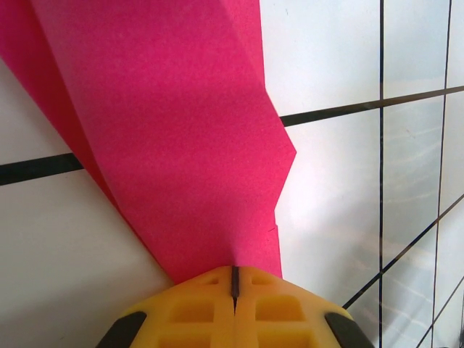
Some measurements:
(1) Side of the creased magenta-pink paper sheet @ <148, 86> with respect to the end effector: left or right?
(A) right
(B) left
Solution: (B)
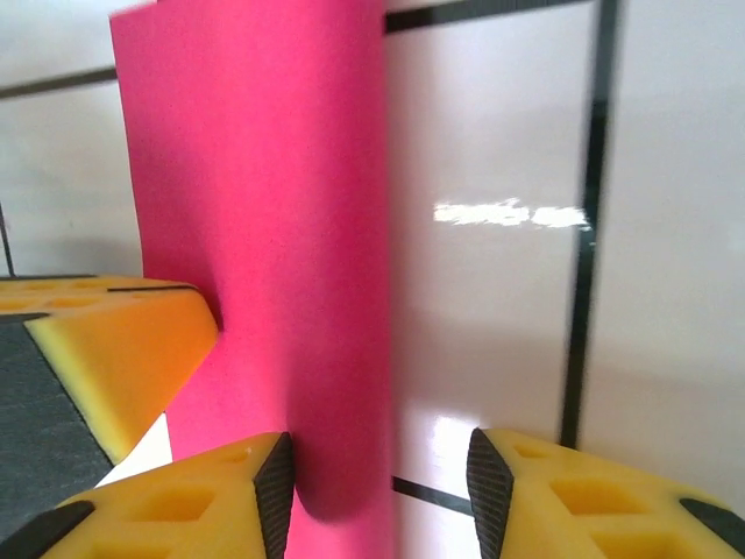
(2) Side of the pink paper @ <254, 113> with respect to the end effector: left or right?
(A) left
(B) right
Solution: (A)
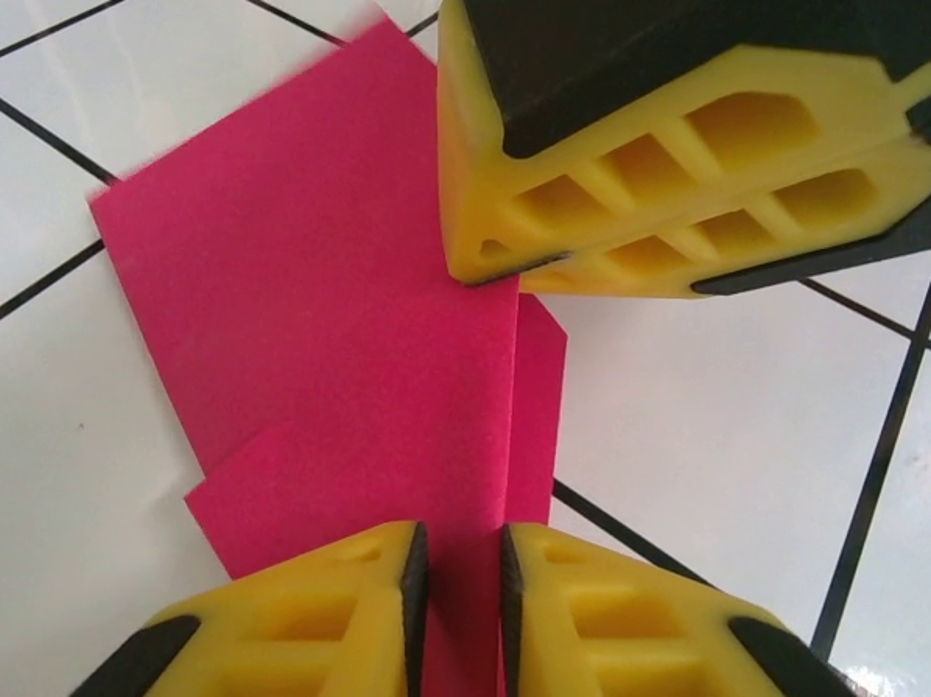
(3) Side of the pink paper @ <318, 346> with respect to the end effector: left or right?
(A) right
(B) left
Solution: (B)
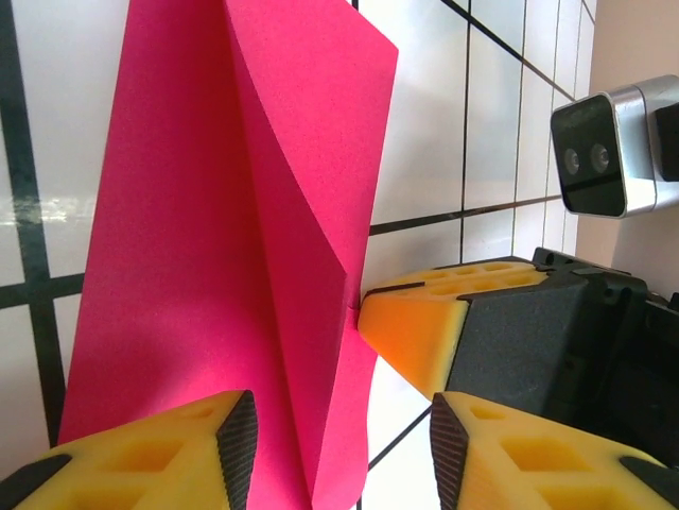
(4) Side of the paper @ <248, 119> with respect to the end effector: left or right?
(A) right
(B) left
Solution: (B)
